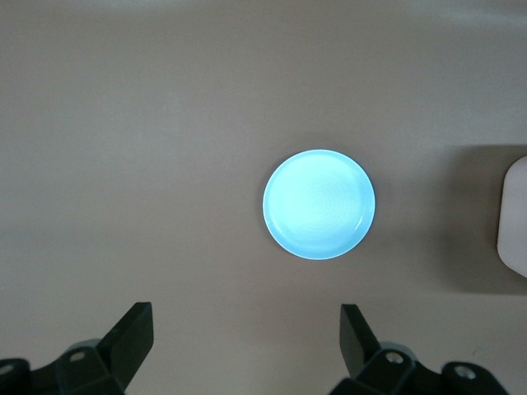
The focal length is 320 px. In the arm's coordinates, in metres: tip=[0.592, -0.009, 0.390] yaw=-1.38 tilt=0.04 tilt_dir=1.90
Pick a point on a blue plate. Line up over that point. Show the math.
Blue plate: pixel (319, 197)
Going straight down, the gripper lands at: (269, 216)
Offset right in the image ~ 0.084 m
Offset up in the image ~ 0.032 m
Image right, in the arm's axes = (cos(yaw), sin(yaw)) = (cos(-1.38), sin(-1.38)) = (0.190, -0.982)
Image up, in the arm's axes = (-sin(yaw), cos(yaw)) = (0.982, 0.190)
Move = offset right * image right + offset up * image up = 0.084 * (0.190, -0.982) + 0.032 * (0.982, 0.190) = (0.047, -0.076) m
Target = tip + move = (0.592, -0.009) + (0.047, -0.076) = (0.639, -0.085) m
Distance to move = sqrt(0.047**2 + (-0.076)**2) = 0.089 m
Lined up to begin with (within 0.02 m)? 0.089 >= 0.02, so no
